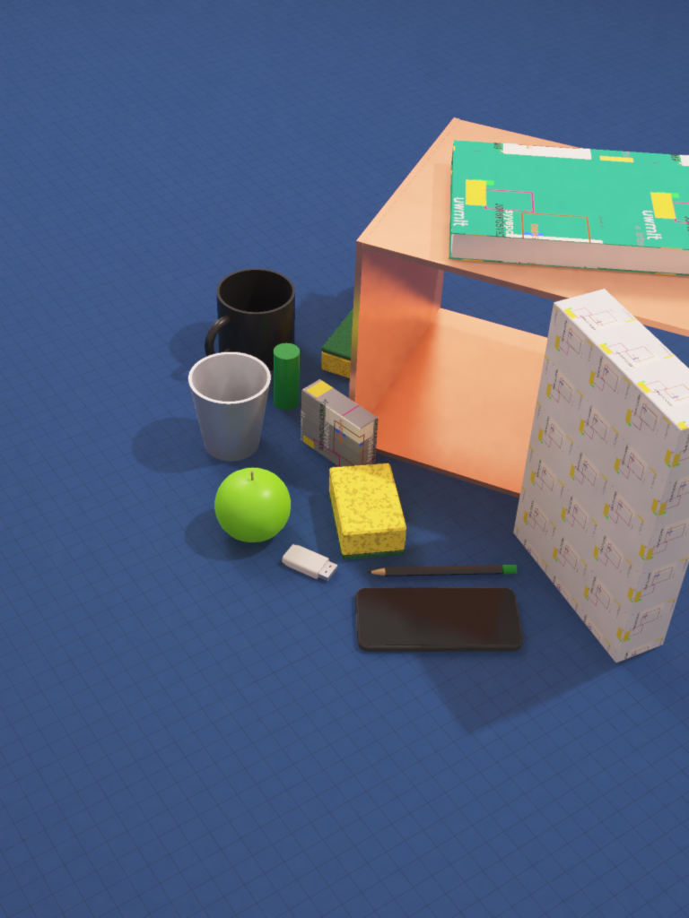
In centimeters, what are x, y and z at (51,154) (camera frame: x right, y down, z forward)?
(-40.4, -42.0, 179.3)

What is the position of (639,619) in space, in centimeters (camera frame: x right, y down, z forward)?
(25.7, 14.1, 113.7)

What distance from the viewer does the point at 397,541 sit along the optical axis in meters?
1.24

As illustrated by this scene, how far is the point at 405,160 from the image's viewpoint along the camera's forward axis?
1.82 m

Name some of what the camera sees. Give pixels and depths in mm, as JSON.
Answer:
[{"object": "cylinder", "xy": [286, 376], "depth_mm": 1380}, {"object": "plug", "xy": [309, 562], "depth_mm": 1233}]

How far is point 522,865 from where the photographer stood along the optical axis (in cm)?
101.7

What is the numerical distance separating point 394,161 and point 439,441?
59.2 centimetres

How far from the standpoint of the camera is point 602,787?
3.518ft

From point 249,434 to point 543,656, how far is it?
0.38 metres

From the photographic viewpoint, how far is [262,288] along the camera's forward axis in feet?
4.86

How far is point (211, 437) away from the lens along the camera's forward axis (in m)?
1.33

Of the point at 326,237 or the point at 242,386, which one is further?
the point at 326,237

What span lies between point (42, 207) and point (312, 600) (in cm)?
75.8

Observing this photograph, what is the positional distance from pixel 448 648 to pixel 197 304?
1.919 ft

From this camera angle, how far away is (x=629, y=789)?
1.07 meters

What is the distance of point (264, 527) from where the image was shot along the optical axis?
122.6cm

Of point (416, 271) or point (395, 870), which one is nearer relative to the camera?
point (395, 870)

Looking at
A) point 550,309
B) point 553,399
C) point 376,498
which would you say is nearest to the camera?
point 553,399
